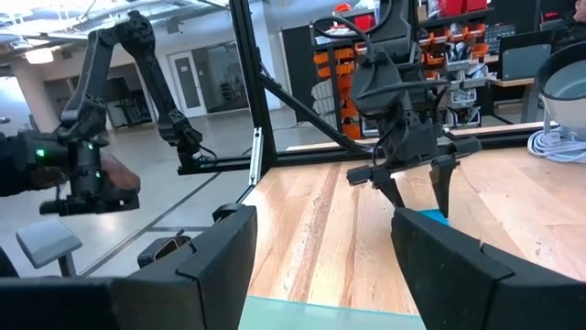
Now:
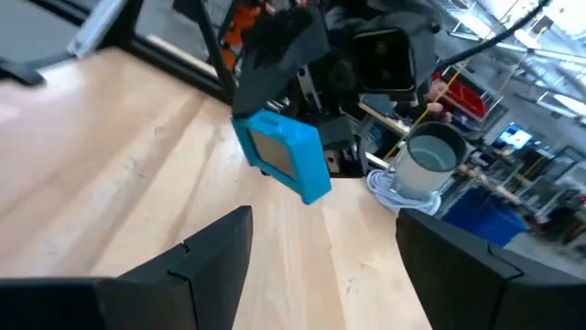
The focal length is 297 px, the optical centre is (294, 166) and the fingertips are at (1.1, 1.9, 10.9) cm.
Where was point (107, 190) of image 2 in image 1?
[299, 247]
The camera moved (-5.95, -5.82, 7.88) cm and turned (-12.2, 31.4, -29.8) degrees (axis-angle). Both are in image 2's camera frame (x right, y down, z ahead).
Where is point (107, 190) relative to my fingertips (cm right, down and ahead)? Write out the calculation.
Same point in image 1: (299, 247)
Lens distortion: small
Without the rotation = (299, 247) rotated by (12.2, -31.4, 29.8) degrees = (97, 136)
Shift in y = 136 - 190 = -54 px
Pixels from centre = 136 - 166 = -30 px
Depth = (focal length × move down - pixels from centre × move ahead) / shift = (297 × (-5.82) - (-30) × 7.88) / (-54) = (-1728.54 - (-236.4)) / (-54) = -1492.14 / (-54) = 27.6 cm
Right of the camera ≈ -17.6 cm
Down from the camera ≈ 2.3 cm
Offset = (right, down, depth) - fingertips = (-17.6, 2.3, 27.6) - (1.1, 1.9, 10.9) = (-18.7, 0.4, 16.7) cm
If I closed now, would that point be between the fingertips? no
